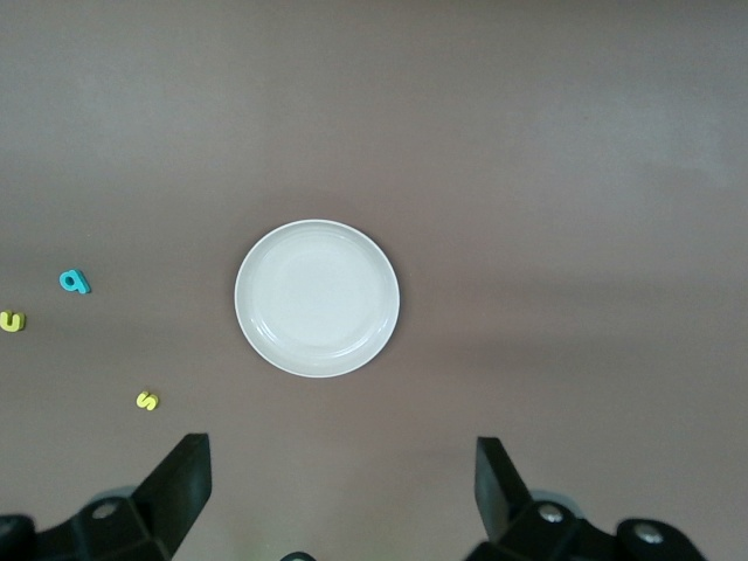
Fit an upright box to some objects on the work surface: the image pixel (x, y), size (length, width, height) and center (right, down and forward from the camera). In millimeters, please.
1. white plate: [314, 298], [195, 194, 18], [-69, 24, 564] mm

